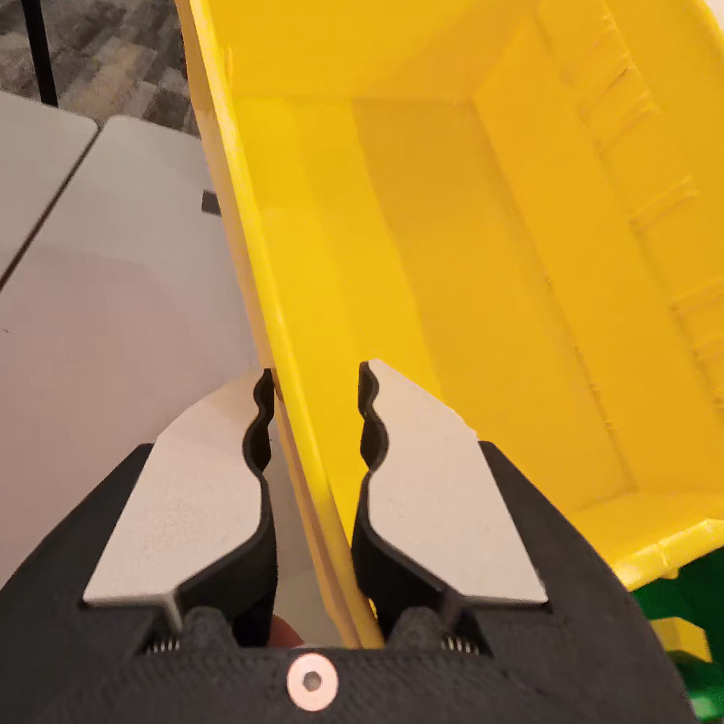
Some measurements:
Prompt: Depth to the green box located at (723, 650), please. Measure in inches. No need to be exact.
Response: 12 inches

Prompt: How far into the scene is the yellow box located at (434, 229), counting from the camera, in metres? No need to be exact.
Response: 0.25 metres

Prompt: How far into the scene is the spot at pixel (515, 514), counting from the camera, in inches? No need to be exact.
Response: 3 inches

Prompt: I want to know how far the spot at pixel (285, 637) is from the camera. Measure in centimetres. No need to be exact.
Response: 24 centimetres

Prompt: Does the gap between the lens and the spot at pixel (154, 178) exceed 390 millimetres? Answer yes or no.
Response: yes

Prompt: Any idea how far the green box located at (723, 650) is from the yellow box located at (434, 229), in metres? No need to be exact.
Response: 0.35 metres

